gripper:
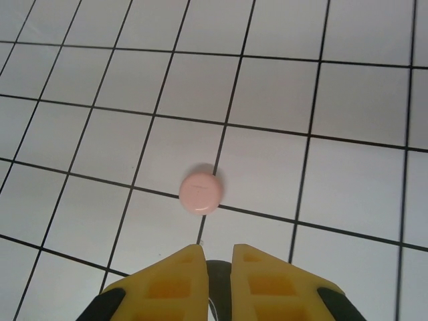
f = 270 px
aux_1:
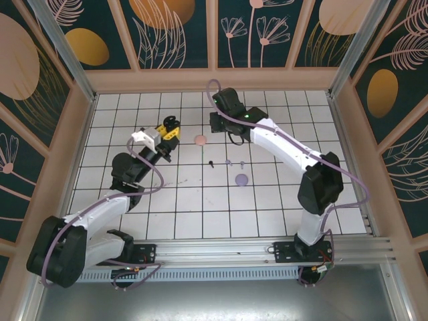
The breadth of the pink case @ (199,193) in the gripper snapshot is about 49 mm.
